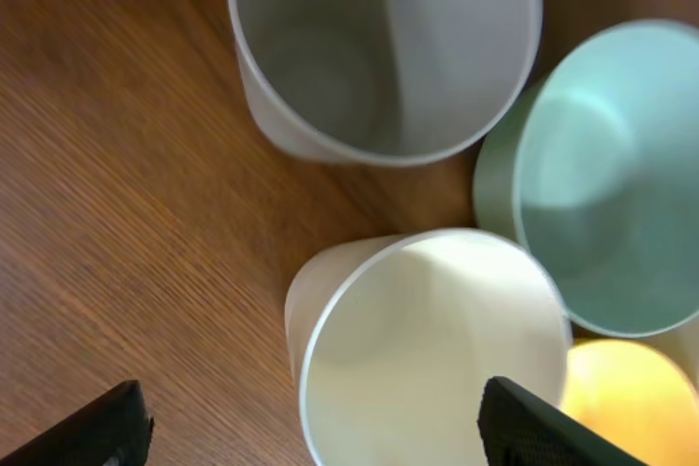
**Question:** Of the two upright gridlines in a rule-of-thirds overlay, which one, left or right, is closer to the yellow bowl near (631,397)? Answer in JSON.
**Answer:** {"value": "right"}

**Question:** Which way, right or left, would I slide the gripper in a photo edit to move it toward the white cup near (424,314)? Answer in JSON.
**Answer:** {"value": "right"}

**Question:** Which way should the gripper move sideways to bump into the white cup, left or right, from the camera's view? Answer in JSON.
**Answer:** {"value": "right"}

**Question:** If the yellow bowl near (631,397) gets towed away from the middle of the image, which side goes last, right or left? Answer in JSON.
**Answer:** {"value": "left"}

